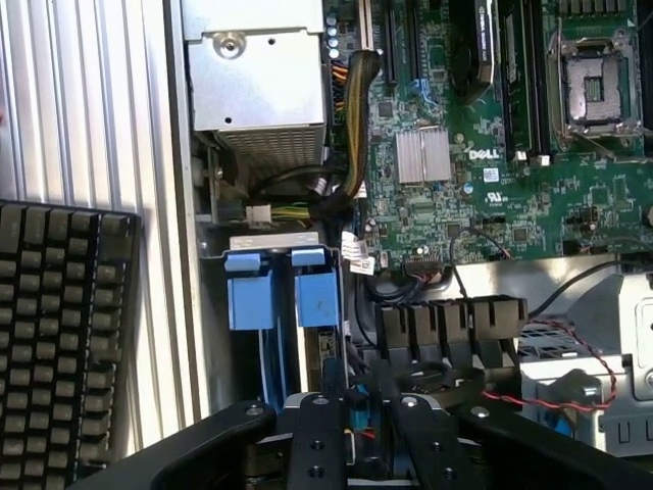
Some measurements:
the disk at <316, 296> camera range (inches): 8.0
deeper object, pixel <428, 294> vs the box at <256, 83>: pixel <428, 294>
further back: pixel <366, 259> or pixel <224, 110>: pixel <366, 259>
more remote of pixel <21, 296> and pixel <199, 327>: pixel <21, 296>
direct distance the disk at <316, 296>–pixel <224, 110> (inches): 4.0
